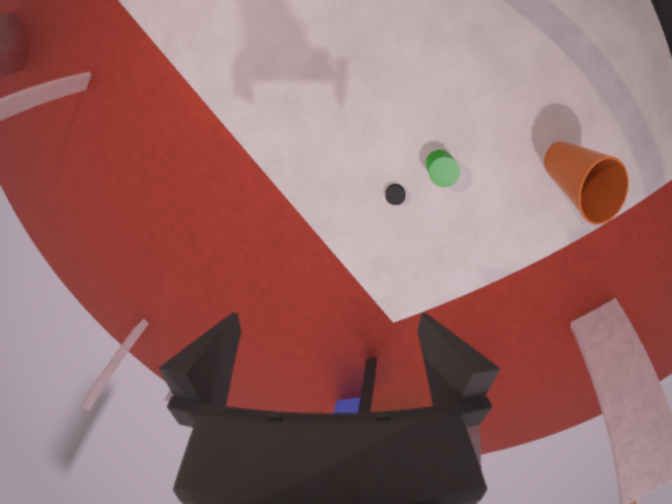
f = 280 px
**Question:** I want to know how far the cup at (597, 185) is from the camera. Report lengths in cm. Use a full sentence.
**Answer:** Measured from the camera, the cup at (597, 185) is 23.3 centimetres away.

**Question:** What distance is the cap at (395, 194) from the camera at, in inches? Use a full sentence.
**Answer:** In this image, the depth of the cap at (395, 194) is roughly 14.2 inches.

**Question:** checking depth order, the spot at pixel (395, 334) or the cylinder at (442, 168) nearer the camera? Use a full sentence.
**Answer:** The spot at pixel (395, 334) and the cylinder at (442, 168) differ in depth, and the closer of them is the cylinder at (442, 168).

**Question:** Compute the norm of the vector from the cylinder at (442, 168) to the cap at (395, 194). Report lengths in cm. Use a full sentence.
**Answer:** The 3D distance between the cylinder at (442, 168) and the cap at (395, 194) comes to 7.9 centimetres.

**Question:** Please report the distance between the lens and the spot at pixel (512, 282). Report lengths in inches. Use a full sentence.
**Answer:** From the lens, the spot at pixel (512, 282) is about 48.1 inches away.

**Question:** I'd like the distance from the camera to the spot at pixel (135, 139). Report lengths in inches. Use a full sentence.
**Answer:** Seen from the camera, the spot at pixel (135, 139) lies at a depth of 45.2 inches.

